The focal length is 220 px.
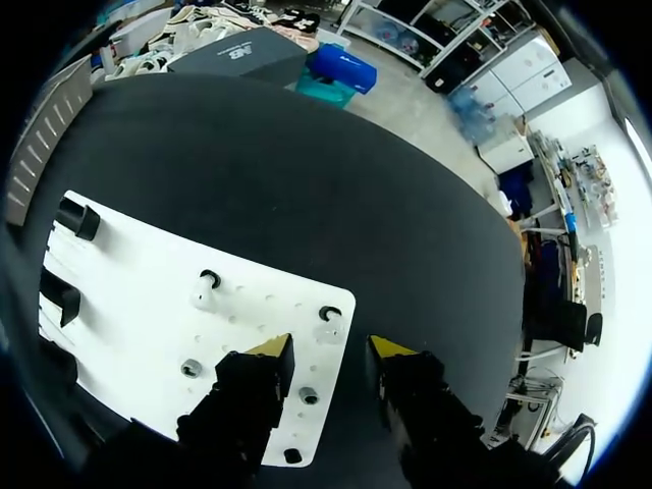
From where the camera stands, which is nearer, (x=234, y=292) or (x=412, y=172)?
(x=234, y=292)

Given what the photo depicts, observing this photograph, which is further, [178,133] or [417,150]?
[417,150]

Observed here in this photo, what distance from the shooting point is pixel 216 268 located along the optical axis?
0.123 metres

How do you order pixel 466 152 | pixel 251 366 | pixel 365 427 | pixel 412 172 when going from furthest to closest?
pixel 466 152 > pixel 412 172 > pixel 365 427 > pixel 251 366

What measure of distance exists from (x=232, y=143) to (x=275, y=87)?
0.309 ft

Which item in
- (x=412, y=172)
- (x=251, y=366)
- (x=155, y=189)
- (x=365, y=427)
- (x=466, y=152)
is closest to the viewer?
(x=251, y=366)

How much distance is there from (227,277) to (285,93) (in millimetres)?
194

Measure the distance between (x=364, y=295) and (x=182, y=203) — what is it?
0.156 meters

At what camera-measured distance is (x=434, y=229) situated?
20.8 cm

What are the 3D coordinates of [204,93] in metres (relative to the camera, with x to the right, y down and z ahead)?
(-0.130, -0.168, 0.145)

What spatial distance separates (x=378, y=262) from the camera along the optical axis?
175mm

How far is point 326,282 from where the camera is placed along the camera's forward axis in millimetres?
156

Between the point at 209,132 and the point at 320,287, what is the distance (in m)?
0.162

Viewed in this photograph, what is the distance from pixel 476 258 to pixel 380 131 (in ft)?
0.641

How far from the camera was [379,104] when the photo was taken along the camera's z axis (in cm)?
136.9

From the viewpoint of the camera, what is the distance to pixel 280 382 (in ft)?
0.246

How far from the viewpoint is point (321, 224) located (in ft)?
0.534

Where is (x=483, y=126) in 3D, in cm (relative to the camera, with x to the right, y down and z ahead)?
(159.7, -135.1, 151.5)

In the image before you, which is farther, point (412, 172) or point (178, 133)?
point (412, 172)

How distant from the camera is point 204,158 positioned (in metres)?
0.138

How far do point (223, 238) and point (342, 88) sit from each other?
42.27 inches

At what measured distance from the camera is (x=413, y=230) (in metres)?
0.196

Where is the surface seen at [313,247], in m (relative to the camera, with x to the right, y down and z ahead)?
(-0.013, -0.007, 0.158)
